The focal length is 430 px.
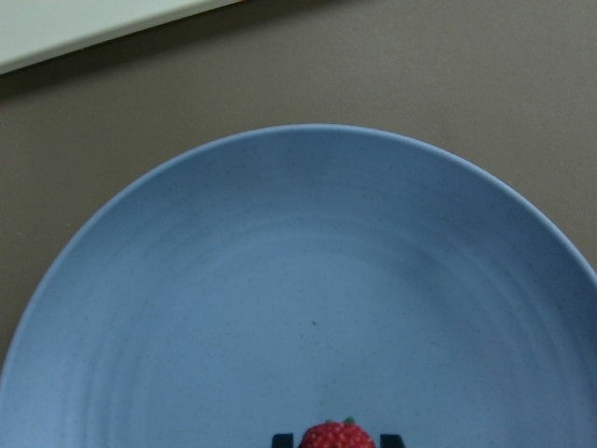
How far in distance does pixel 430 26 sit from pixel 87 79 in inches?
6.36

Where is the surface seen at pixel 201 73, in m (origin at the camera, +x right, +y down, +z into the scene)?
(-0.046, -0.069, 0.200)

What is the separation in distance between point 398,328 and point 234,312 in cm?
6.7

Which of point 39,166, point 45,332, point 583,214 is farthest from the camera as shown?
point 39,166

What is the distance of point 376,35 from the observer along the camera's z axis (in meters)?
0.197

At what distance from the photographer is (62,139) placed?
7.85 inches

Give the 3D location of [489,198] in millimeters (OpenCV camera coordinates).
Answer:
(69, -9, 158)

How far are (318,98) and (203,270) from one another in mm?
91

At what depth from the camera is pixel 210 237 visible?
17.5 centimetres

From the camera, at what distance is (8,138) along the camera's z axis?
0.661ft

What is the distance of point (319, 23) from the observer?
0.200 m

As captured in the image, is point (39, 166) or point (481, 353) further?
point (39, 166)

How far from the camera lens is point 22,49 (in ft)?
0.669

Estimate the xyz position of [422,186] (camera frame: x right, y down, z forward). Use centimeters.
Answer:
(4.6, -1.4, 16.3)

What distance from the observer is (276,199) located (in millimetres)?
172

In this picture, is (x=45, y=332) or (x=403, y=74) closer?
(x=45, y=332)

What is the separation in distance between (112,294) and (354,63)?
0.142 m

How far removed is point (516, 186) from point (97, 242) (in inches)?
6.62

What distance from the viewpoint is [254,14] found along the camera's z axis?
20.3 centimetres

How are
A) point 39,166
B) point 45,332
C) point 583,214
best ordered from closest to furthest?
1. point 45,332
2. point 583,214
3. point 39,166

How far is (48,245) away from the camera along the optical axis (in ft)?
0.627

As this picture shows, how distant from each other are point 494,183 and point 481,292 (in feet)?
0.140

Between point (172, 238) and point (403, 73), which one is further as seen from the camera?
point (403, 73)
